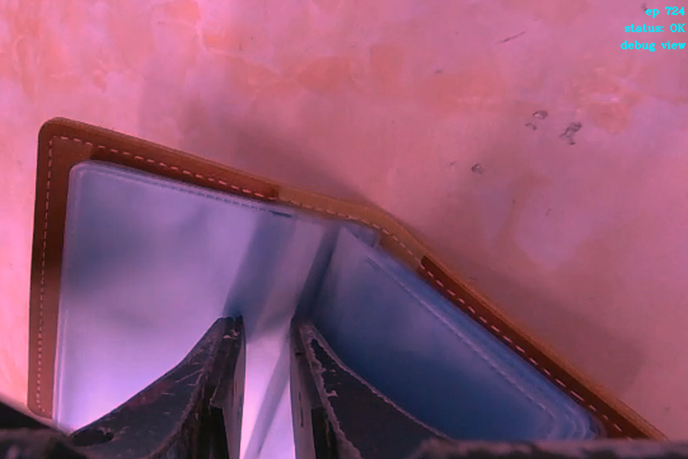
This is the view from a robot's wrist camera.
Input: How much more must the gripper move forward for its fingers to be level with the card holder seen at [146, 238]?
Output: 0.3 inches
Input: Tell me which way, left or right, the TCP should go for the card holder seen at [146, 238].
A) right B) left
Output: B
